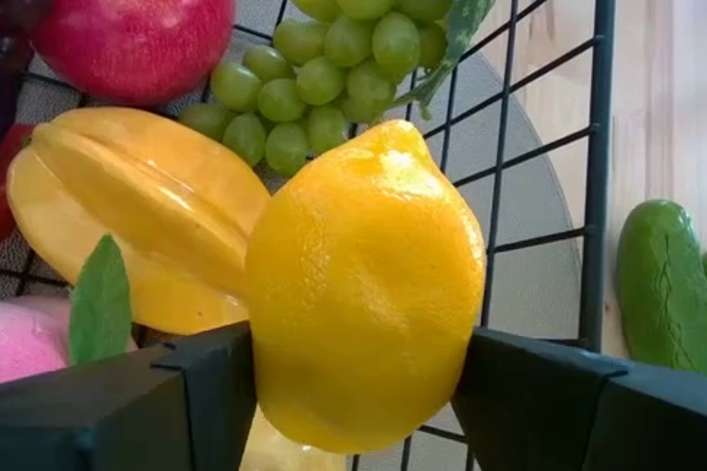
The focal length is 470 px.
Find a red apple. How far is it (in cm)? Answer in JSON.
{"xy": [134, 49], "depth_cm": 16.0}
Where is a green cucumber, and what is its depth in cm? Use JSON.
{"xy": [662, 284], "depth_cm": 24.4}
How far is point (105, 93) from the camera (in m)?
0.170
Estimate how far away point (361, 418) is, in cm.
9.4
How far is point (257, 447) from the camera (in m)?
0.141
